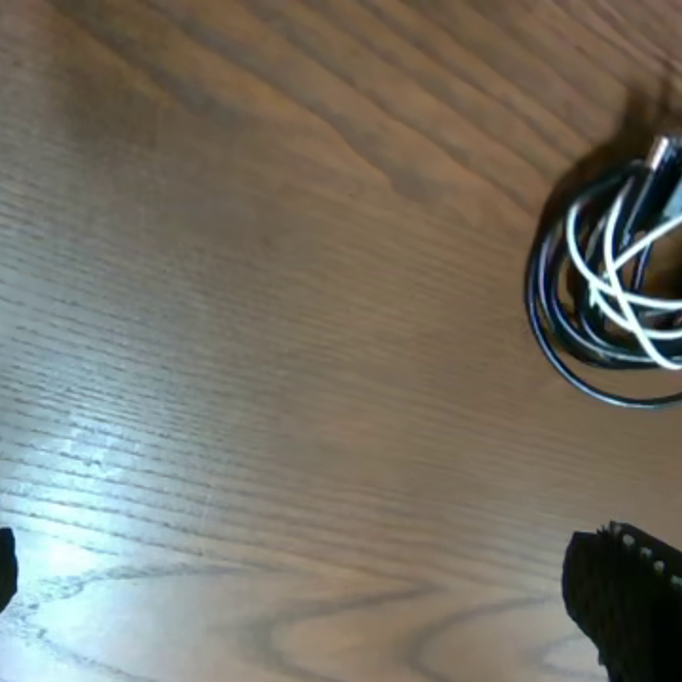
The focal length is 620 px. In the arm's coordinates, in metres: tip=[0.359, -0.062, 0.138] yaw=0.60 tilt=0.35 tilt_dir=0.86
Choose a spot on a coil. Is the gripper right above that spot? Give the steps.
Coil: at (626, 302)
Spot straight below the gripper: (159, 296)
Offset right in the image ≈ 0.194 m
Offset up in the image ≈ -0.013 m
Image right, in the arm's axes = (cos(yaw), sin(yaw)) = (cos(0.60), sin(0.60)) = (0.825, 0.565)
Image up, in the arm's axes = (-sin(yaw), cos(yaw)) = (-0.565, 0.825)
Move = offset right * image right + offset up * image up = 0.194 * (0.825, 0.565) + (-0.013) * (-0.565, 0.825) = (0.167, 0.099) m
Goal = tip + move = (0.359, -0.062) + (0.167, 0.099) = (0.526, 0.037) m
Length of the move = sqrt(0.167^2 + 0.099^2) = 0.194 m
Lined up (within 0.02 m)? 0.194 >= 0.02, so no
